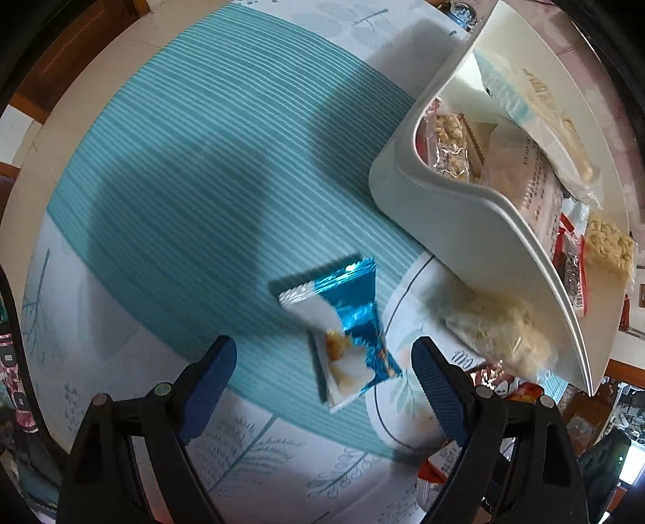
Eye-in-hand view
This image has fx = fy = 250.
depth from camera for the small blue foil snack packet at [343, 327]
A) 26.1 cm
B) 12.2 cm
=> B
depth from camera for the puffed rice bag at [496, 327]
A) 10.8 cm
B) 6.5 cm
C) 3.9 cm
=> A
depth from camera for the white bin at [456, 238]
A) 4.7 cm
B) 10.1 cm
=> B
